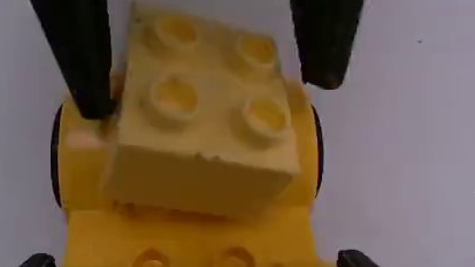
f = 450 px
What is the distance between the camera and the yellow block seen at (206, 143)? roughly 7.8 cm
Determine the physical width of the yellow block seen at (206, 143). roughly 3.1 cm
